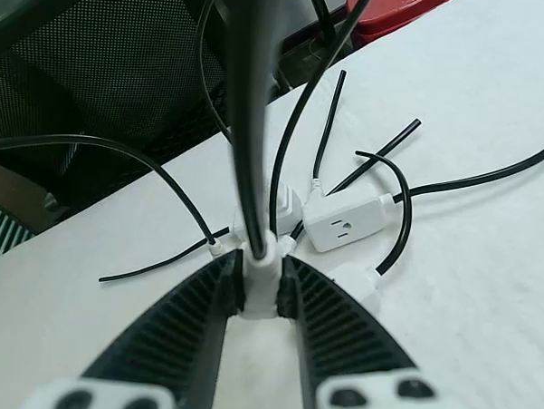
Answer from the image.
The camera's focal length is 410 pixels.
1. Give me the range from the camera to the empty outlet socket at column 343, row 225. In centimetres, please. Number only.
26.4
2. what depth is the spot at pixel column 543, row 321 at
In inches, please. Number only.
7.6
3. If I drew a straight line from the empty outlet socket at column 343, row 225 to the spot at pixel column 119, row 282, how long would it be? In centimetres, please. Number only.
20.6
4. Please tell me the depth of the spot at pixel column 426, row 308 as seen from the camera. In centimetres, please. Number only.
22.0
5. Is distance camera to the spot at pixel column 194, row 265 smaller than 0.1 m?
No.
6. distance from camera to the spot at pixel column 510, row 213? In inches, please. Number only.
9.1
